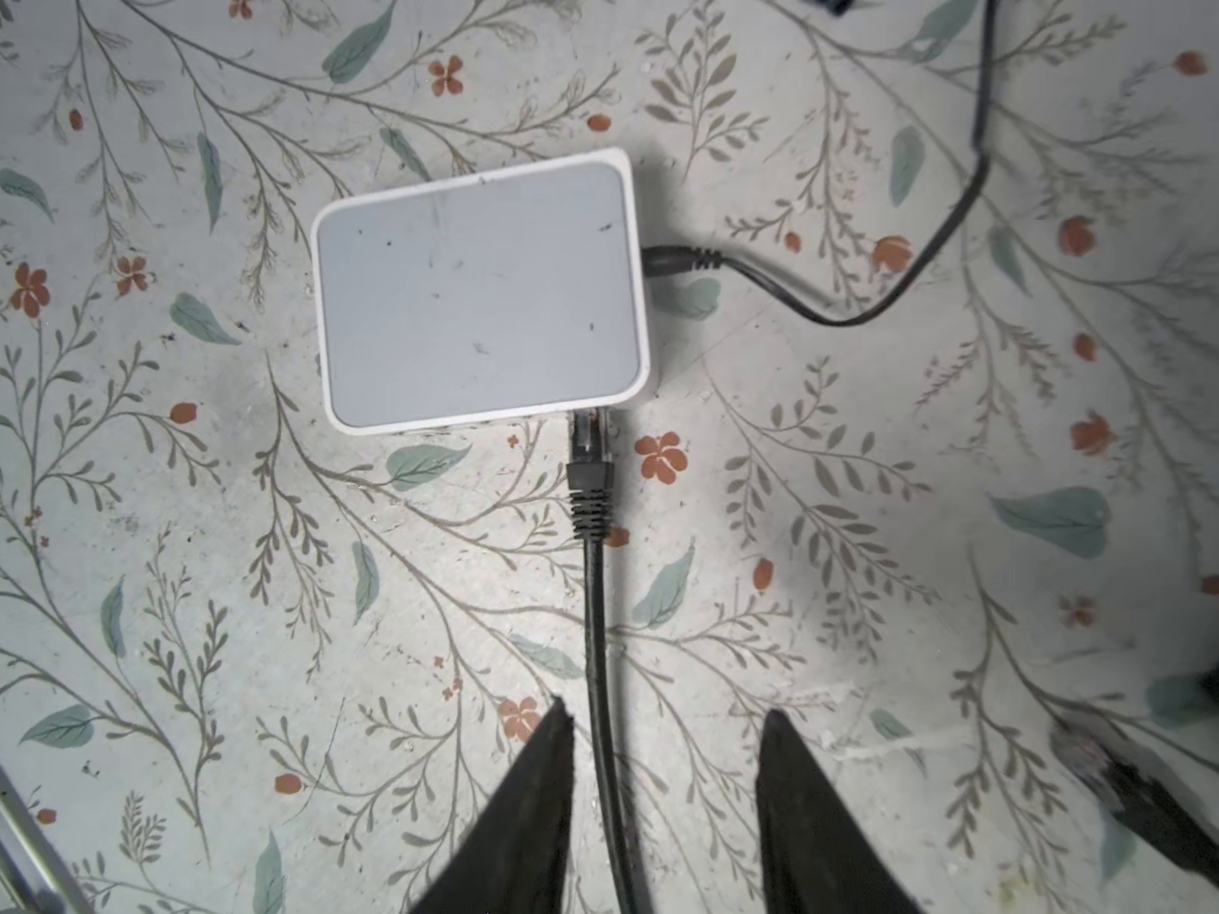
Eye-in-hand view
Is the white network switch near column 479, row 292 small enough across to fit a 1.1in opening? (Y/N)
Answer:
N
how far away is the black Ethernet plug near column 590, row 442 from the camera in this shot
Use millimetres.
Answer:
166mm
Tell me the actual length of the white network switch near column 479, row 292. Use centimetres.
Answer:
10.5cm
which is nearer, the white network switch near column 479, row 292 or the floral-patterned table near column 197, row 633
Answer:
the white network switch
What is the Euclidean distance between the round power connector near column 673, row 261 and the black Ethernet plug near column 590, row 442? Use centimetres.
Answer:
5.9cm
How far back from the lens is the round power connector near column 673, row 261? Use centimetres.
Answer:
15.6cm
